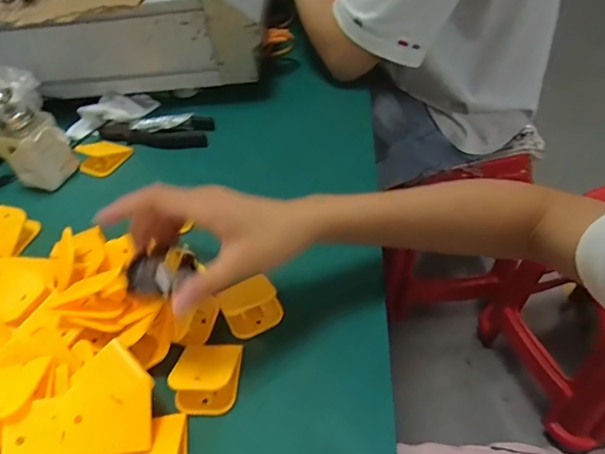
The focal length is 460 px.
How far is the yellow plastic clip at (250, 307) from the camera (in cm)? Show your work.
Edges: (224, 316), (277, 291)
Real span across the view ≈ 5.1 cm
Apparent span = sqrt((277 - 224)^2 + (316 - 291)^2) = 59 px
Distance = focal length * real span / apparent span = 460 * 5.1 / 59 = 39.8 cm
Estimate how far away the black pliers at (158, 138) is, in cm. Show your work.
Edges: (99, 135), (214, 129)
Real span across the view ≈ 15.4 cm
Apparent span = sqrt((214 - 99)^2 + (135 - 129)^2) = 115 px
Distance = focal length * real span / apparent span = 460 * 15.4 / 115 = 61.6 cm
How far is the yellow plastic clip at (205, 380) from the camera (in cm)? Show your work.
Edges: (167, 380), (238, 380)
Real span across the view ≈ 5.5 cm
Apparent span = 238 - 167 = 71 px
Distance = focal length * real span / apparent span = 460 * 5.5 / 71 = 35.6 cm
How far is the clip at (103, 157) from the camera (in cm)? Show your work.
Edges: (81, 163), (133, 153)
Real span across the view ≈ 6.6 cm
Apparent span = sqrt((133 - 81)^2 + (163 - 153)^2) = 53 px
Distance = focal length * real span / apparent span = 460 * 6.6 / 53 = 57.3 cm
